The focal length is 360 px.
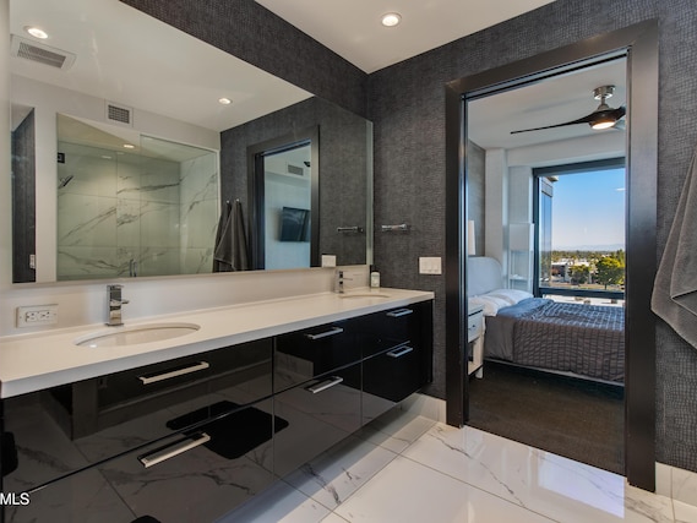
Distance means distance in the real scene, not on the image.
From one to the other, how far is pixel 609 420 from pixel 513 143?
3.17m

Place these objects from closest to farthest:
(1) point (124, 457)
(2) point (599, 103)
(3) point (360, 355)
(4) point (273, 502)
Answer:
(1) point (124, 457)
(4) point (273, 502)
(3) point (360, 355)
(2) point (599, 103)

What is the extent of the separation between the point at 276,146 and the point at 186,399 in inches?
61.8

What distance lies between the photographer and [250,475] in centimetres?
140

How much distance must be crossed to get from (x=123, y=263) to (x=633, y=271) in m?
2.45

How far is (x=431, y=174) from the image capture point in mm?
2532

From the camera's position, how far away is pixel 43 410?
0.91m

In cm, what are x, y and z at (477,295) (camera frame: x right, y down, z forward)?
(135, 36, 387)

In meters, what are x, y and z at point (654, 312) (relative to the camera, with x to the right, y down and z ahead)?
(1.47, 0.25, 1.80)

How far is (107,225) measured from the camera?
4.93ft

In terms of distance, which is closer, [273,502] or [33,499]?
[33,499]

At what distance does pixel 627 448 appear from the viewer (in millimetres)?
1900

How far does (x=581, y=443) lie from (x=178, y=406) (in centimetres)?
234

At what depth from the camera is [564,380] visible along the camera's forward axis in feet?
10.8

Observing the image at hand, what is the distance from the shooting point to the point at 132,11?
1.52 m

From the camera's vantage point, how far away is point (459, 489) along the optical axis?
1800mm

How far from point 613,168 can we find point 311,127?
3.28 m

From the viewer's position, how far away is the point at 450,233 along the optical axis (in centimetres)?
245

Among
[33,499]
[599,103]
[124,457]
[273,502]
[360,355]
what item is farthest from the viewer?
[599,103]

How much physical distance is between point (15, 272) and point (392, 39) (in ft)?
7.95

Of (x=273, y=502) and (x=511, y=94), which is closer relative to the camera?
(x=273, y=502)

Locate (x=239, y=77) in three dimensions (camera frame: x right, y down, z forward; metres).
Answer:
(-0.61, -1.01, 1.96)
